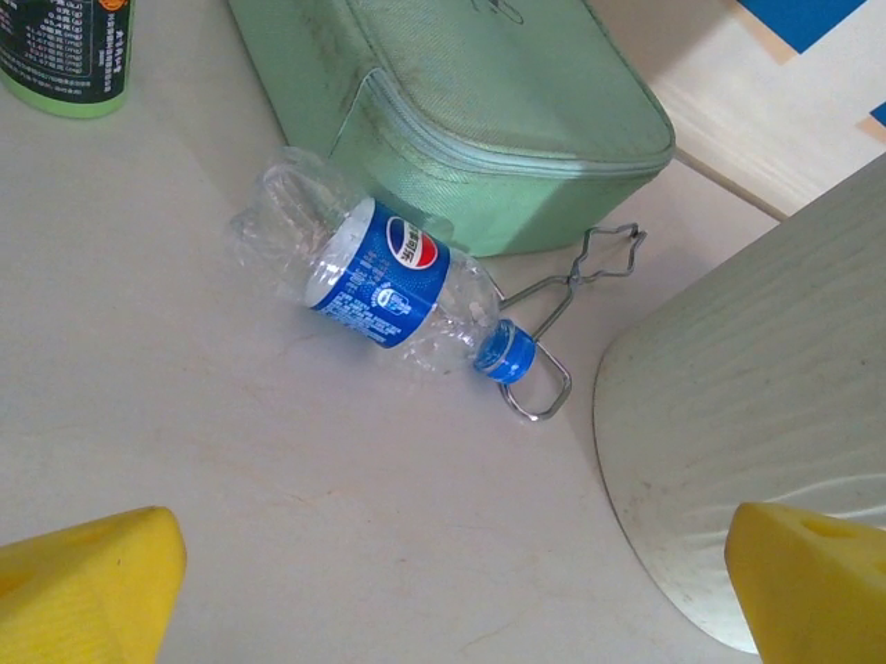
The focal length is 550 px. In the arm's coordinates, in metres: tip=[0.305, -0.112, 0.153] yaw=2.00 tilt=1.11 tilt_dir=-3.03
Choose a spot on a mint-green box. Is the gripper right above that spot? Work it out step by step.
Mint-green box: pixel (471, 125)
Going straight down, the gripper lands at: (245, 607)
Gap right in the image ~ 0.038 m
Gap up in the image ~ 0.185 m
Image right, in the arm's axes = (cos(yaw), sin(yaw)) = (cos(2.00), sin(2.00)) = (-0.416, 0.909)
Image up, in the arm's axes = (-sin(yaw), cos(yaw)) = (-0.909, -0.416)
Move = gap right * image right + gap up * image up = 0.038 * (-0.416, 0.909) + 0.185 * (-0.909, -0.416) = (-0.184, -0.042) m
Target = tip + move = (0.305, -0.112) + (-0.184, -0.042) = (0.121, -0.154) m
Distance to move = sqrt((-0.184)**2 + (-0.042)**2) = 0.189 m
Lined up (within 0.02 m)? 0.189 >= 0.02, so no
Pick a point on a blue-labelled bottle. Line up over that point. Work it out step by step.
Blue-labelled bottle: pixel (381, 284)
Going straight down, the gripper lands at: (245, 607)
Gap right in the image ~ 0.020 m
Gap up in the image ~ 0.117 m
Image right, in the arm's axes = (cos(yaw), sin(yaw)) = (cos(2.00), sin(2.00)) = (-0.416, 0.909)
Image up, in the arm's axes = (-sin(yaw), cos(yaw)) = (-0.909, -0.416)
Move = gap right * image right + gap up * image up = 0.020 * (-0.416, 0.909) + 0.117 * (-0.909, -0.416) = (-0.115, -0.030) m
Target = tip + move = (0.305, -0.112) + (-0.115, -0.030) = (0.190, -0.142) m
Distance to move = sqrt((-0.115)**2 + (-0.030)**2) = 0.119 m
Lined up to begin with (within 0.02 m)? 0.119 >= 0.02, so no
